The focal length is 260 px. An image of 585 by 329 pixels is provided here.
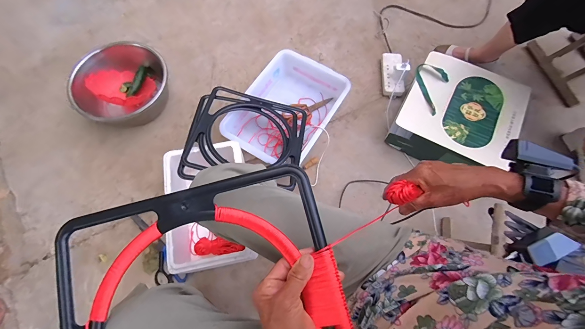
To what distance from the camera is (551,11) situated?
27.51 inches

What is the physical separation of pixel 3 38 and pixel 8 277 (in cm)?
97.1

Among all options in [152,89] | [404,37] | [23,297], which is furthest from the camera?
[404,37]

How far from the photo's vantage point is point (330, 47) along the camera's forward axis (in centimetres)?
111.9

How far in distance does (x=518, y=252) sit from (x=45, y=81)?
1.622 m

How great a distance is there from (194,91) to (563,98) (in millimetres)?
1427

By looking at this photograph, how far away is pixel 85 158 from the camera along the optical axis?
3.002 feet

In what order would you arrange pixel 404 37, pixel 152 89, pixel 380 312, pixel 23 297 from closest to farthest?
pixel 380 312 → pixel 23 297 → pixel 152 89 → pixel 404 37

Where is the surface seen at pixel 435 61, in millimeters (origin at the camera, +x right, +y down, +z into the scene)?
(509, -368, 942)

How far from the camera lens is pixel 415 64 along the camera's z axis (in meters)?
1.082

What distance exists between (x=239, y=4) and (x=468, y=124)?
105.5 cm

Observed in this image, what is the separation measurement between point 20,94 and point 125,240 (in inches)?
29.80

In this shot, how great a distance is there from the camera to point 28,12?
3.721 ft

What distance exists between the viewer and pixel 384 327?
311 millimetres

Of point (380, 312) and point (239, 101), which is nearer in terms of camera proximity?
point (380, 312)

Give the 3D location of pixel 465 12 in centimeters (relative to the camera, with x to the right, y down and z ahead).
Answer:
(79.5, -70.0, 121.8)

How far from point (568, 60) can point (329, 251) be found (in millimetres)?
1375

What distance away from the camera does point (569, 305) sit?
0.191m

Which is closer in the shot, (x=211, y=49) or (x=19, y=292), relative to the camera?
(x=19, y=292)

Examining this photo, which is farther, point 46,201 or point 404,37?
point 404,37

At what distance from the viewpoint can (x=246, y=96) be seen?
92.4 cm

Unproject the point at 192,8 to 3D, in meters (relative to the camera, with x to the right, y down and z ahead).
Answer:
(-0.451, -0.707, 1.198)

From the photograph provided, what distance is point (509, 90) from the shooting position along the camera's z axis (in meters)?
0.880
